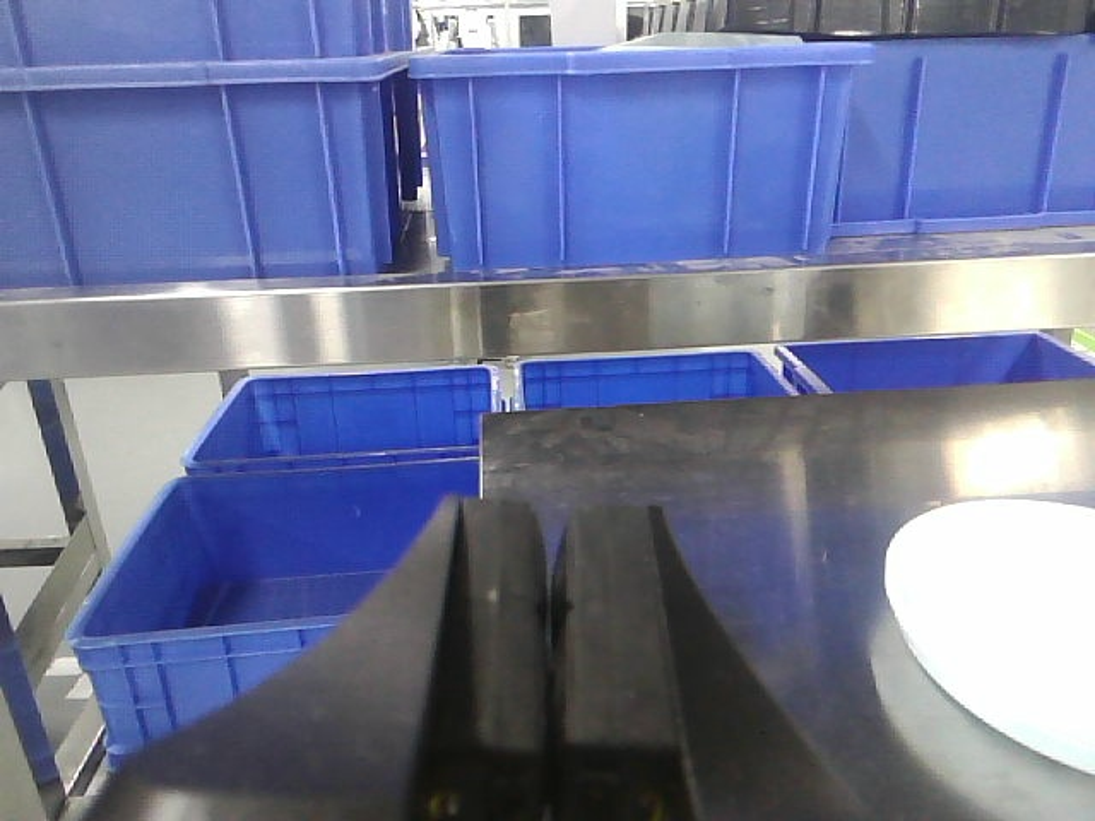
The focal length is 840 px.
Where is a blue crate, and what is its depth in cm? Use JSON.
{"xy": [575, 154], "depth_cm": 65.1}
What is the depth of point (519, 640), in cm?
9.0
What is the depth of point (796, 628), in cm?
40.6
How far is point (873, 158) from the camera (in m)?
0.770
